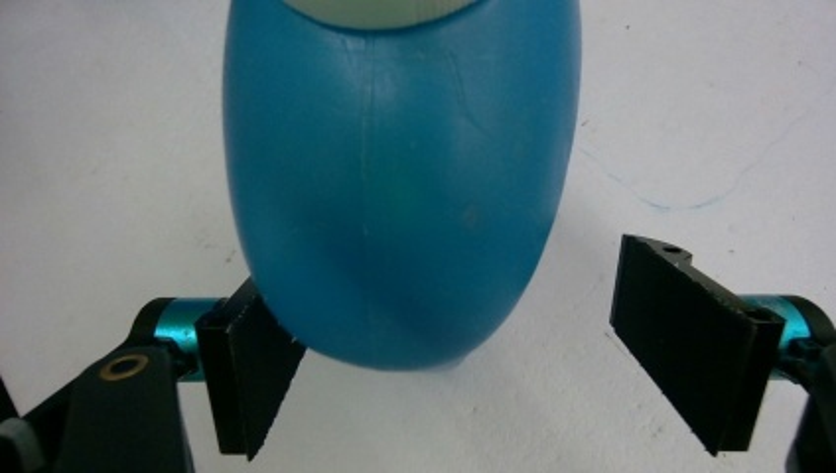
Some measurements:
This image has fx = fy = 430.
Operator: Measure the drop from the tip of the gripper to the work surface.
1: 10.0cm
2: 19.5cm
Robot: 1: 10.0cm
